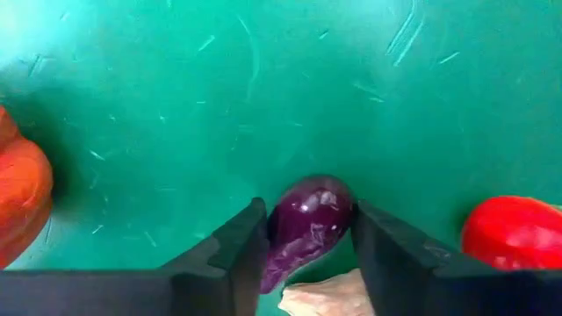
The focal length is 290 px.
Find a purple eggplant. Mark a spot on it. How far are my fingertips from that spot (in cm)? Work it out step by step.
Where the fingertips would meet: at (309, 210), depth ≈ 11.0 cm
Purple eggplant: at (309, 222), depth ≈ 9.5 cm
Ahead = object depth − fingertip depth = 9.5 − 11.0 = -1.5 cm
Right of the fingertips ≈ -0.1 cm
Down from the fingertips ≈ 0.2 cm
Straight-line distance = √(ahead² + right² + down²) = √((-1.5)² + (-0.1)² + 0.2²) = 1.5 cm
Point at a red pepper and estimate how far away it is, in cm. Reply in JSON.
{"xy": [517, 232], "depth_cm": 8.4}
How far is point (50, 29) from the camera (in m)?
0.109
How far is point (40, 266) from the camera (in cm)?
14.7
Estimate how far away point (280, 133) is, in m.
0.109
